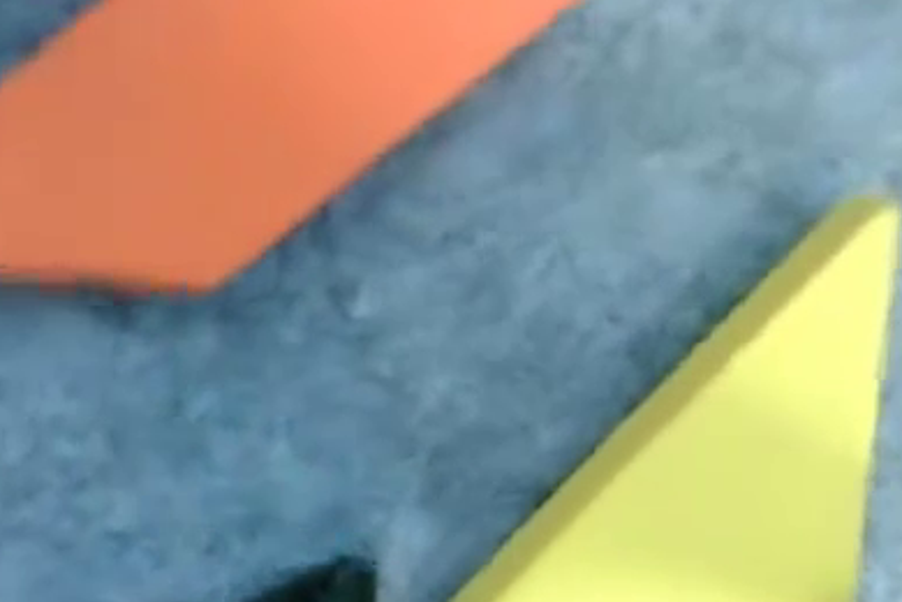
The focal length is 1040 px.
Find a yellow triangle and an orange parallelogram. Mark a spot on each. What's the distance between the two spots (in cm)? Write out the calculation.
Yellow triangle: at (725, 589), depth: about 11.5 cm
Orange parallelogram: at (213, 91), depth: about 9.6 cm
Gap in the image plane: about 7.2 cm
Depth gap = 11.5 - 9.6 = 1.9 cm
Straight-line distance = sqrt(gap in the image plane^2 + depth gap^2) = sqrt(7.2^2 + 1.9^2) = 7.4 cm
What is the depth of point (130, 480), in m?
0.11
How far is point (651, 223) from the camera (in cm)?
11.3
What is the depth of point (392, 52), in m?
0.10
